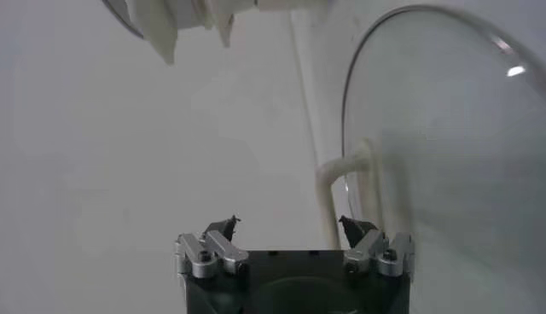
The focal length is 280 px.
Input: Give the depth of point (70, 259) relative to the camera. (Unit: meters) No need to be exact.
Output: 0.52
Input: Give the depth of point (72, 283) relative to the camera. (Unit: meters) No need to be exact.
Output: 0.51
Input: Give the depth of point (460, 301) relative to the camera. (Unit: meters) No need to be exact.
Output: 0.19
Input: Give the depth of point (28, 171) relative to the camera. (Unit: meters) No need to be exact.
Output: 0.51
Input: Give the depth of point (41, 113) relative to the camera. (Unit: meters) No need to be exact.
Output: 0.52
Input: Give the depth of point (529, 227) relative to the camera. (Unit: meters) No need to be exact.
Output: 0.13
